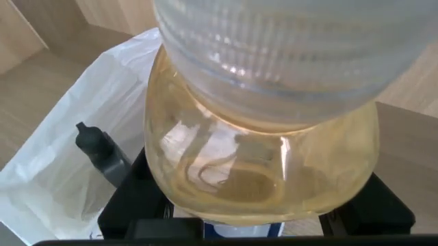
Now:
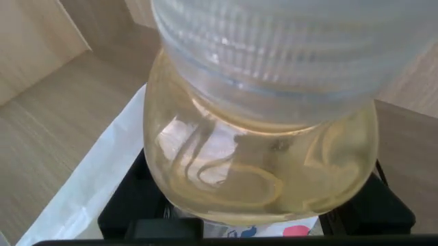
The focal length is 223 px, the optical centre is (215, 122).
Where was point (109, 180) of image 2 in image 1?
hidden
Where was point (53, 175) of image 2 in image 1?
hidden
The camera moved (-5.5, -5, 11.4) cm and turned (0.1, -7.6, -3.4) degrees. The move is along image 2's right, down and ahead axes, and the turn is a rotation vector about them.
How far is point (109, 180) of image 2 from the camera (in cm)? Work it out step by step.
Same point in image 1: hidden, so can't triangulate
Depth ≈ 21.5 cm
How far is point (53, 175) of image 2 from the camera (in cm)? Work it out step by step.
Same point in image 1: hidden, so can't triangulate
Depth ≈ 35.4 cm
